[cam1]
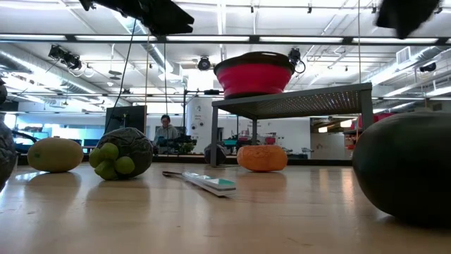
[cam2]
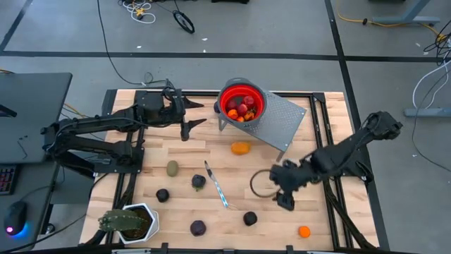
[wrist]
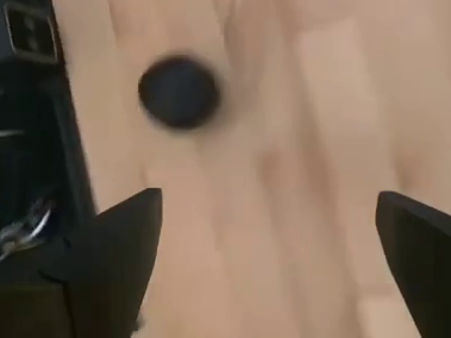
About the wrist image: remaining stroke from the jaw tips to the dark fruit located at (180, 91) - 15.2 cm
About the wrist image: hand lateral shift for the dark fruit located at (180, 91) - 5.0 cm to the left
